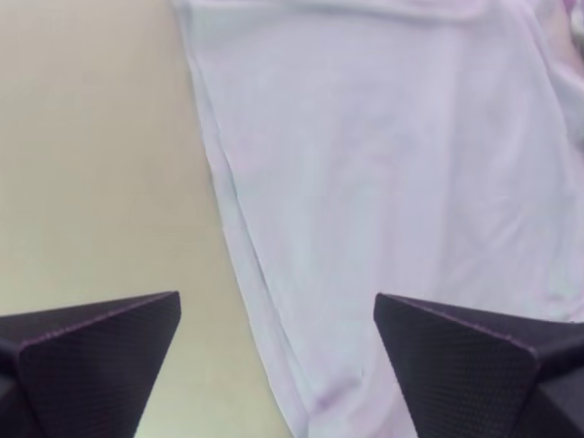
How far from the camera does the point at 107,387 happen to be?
63mm

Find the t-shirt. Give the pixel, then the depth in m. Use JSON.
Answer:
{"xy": [358, 141], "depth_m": 0.261}

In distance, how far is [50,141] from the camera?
0.199 m

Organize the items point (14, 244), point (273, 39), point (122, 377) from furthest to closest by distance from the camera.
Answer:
point (273, 39) > point (14, 244) > point (122, 377)

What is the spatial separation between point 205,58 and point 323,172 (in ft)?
0.417

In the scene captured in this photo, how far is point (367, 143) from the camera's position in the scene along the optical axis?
0.263m

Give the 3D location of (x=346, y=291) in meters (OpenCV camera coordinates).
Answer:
(0.043, 0.056, 0.256)

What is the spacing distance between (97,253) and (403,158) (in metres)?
0.252

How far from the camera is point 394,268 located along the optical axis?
0.267m

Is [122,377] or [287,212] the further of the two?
[287,212]

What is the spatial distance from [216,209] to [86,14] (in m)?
0.205

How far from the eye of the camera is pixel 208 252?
9.02 inches

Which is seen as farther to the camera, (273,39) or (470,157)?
(470,157)

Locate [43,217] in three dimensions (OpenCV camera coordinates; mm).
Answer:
(-181, -1, 197)

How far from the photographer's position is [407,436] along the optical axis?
0.895 feet

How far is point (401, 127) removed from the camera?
0.273 m

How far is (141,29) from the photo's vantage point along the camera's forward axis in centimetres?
21.7

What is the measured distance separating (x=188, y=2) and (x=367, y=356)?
0.330 metres
